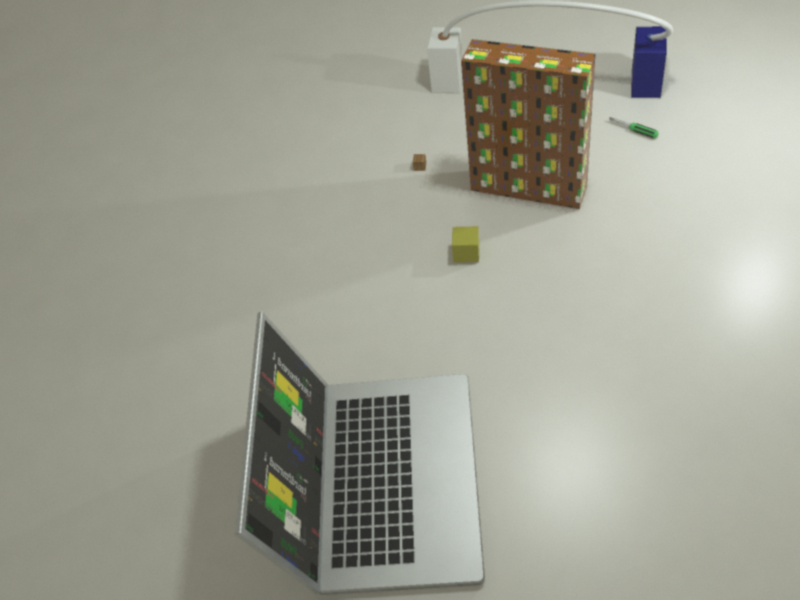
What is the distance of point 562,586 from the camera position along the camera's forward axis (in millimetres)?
1158

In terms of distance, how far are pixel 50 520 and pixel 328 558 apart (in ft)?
1.39

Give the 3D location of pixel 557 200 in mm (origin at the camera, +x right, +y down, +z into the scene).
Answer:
(274, -173, 1570)

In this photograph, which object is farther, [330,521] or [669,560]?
[330,521]

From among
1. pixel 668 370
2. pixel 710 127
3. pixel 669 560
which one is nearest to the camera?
pixel 669 560

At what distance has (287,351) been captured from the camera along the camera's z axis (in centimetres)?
128.1

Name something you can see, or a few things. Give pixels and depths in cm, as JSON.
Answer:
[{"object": "box", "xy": [528, 121], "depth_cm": 145.6}, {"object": "block", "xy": [465, 244], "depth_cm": 149.0}]

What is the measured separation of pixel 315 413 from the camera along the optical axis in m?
1.31

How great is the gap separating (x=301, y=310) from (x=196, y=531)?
1.325 ft

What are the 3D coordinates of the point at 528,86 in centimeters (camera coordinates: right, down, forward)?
(20.0, -33.2, 140.2)

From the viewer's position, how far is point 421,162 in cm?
166.0

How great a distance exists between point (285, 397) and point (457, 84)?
0.83m

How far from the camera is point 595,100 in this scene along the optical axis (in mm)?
1744

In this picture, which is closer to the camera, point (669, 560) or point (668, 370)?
point (669, 560)

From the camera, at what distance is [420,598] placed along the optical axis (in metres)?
1.17

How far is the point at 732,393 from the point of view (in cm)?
130.6

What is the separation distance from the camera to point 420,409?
4.384ft

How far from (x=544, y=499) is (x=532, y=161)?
581 millimetres
